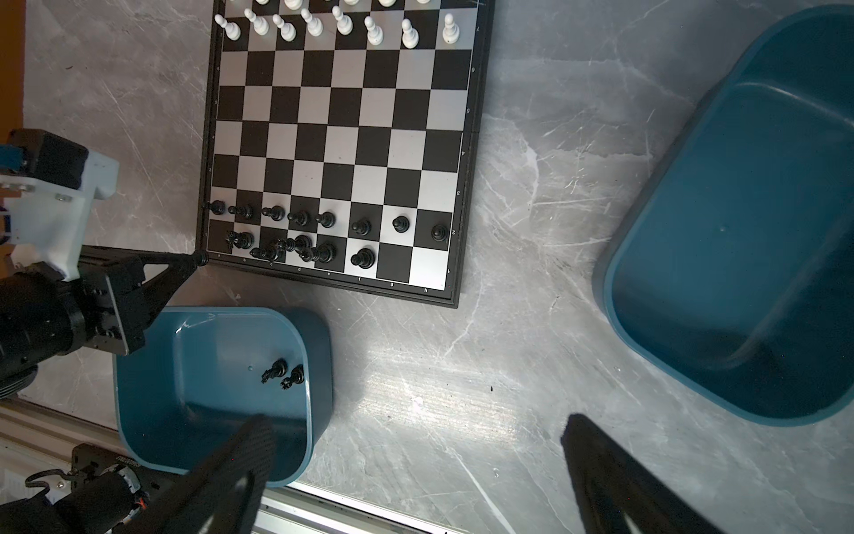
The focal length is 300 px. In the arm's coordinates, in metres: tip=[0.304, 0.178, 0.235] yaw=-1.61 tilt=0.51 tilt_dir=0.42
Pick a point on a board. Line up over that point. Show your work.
Board: pixel (342, 125)
Spot straight below the gripper: (466, 307)
Offset right in the picture ≈ -0.125 m
Offset up in the picture ≈ 0.177 m
Picture right, in the arm's axes = (cos(yaw), sin(yaw)) = (cos(-1.61), sin(-1.61)) = (-0.039, -0.999)
Picture up, in the arm's axes = (-sin(yaw), cos(yaw)) = (0.999, -0.039)
Move = offset right × picture right + offset up × picture up = -0.125 × (-0.039, -0.999) + 0.177 × (0.999, -0.039) = (0.182, 0.118) m
New position = tip + move = (0.304, 0.178) + (0.182, 0.118) = (0.486, 0.296) m
Length of the move = √(0.182² + 0.118²) = 0.217 m
Lined up already (within 0.02 m)? 0.217 ≥ 0.02, so no
